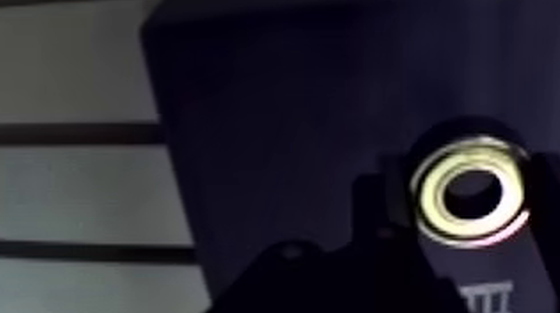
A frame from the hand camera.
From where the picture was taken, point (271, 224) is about 225 millimeters away.
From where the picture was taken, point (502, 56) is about 189 millimeters away.
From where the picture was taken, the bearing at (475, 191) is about 177 millimeters away.
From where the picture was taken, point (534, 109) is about 197 millimeters away.
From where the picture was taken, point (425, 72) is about 195 millimeters away.
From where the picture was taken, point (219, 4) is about 179 millimeters away.
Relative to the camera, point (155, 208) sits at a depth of 234 millimeters.
